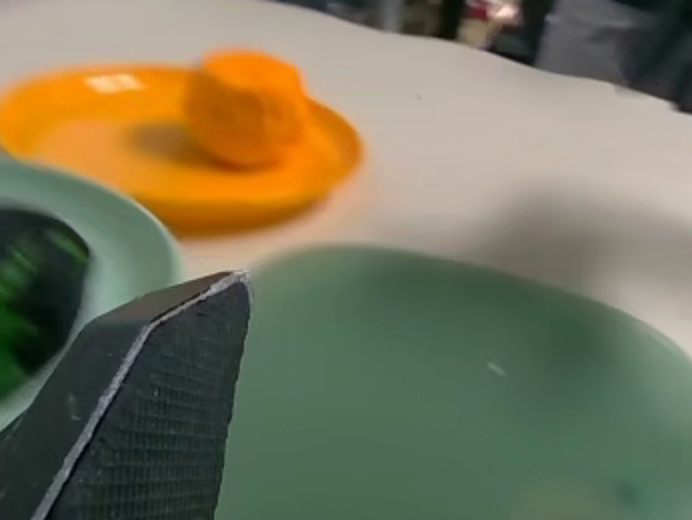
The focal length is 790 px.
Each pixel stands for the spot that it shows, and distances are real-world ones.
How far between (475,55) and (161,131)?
1.639ft

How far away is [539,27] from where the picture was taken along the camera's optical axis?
887 millimetres

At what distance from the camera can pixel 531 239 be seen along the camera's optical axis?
42.8 cm

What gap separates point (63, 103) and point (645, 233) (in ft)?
1.158

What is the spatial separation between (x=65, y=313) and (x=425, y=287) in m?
0.161

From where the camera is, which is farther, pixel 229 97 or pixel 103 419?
pixel 229 97

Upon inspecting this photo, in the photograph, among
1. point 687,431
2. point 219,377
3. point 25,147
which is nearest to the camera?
point 219,377

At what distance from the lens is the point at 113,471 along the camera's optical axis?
0.068 meters

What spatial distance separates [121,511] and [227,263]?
0.299m

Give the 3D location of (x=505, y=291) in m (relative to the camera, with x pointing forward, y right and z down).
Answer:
(0.370, 0.076, 0.015)

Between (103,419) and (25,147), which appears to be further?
(25,147)

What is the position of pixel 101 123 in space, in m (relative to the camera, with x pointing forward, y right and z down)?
(0.475, -0.140, -0.080)

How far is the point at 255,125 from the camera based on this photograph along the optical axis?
1.420ft

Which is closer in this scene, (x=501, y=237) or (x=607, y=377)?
(x=607, y=377)

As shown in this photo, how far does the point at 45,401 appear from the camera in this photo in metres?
0.071

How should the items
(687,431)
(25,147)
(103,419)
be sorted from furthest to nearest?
(25,147) > (687,431) > (103,419)

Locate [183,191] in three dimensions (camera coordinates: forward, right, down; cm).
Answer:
(41.6, -8.2, -3.6)

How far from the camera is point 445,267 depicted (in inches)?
15.06

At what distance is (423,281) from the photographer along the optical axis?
36.8cm

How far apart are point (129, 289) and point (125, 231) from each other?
0.113ft

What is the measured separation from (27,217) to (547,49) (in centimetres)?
74.1

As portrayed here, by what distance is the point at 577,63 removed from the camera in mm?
878

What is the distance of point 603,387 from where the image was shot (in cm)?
31.3
